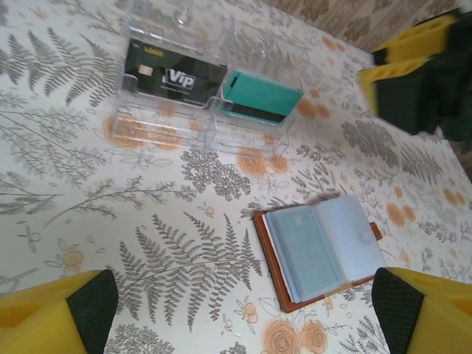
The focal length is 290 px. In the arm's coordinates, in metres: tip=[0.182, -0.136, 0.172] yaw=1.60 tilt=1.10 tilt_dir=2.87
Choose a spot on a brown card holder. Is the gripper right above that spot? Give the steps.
Brown card holder: pixel (287, 306)
Going straight down, the gripper lands at: (136, 325)
Error right in the picture ≈ 0.137 m
Error up in the picture ≈ 0.021 m
Picture right, in the arm's axes = (cos(yaw), sin(yaw)) = (cos(1.60), sin(1.60)) = (-0.029, 1.000)
Picture up, in the arm's axes = (-sin(yaw), cos(yaw)) = (-1.000, -0.029)
Move = error right × picture right + error up × picture up = 0.137 × (-0.029, 1.000) + 0.021 × (-1.000, -0.029) = (-0.025, 0.136) m
Goal = tip + move = (0.182, -0.136) + (-0.025, 0.136) = (0.157, 0.000) m
Length of the move = √((-0.025)² + 0.136²) = 0.138 m
Lined up (within 0.02 m)? 0.138 ≥ 0.02, so no
